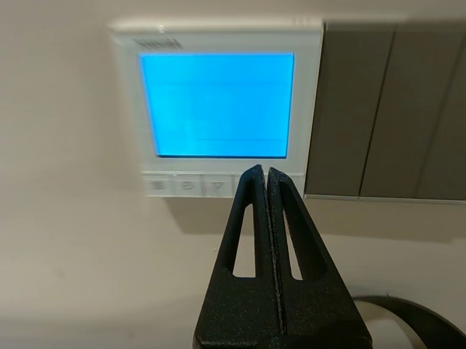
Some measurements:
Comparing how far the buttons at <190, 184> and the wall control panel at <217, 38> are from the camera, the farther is the buttons.
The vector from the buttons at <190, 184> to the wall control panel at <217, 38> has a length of 8 centimeters.
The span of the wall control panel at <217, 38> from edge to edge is 8 centimeters.
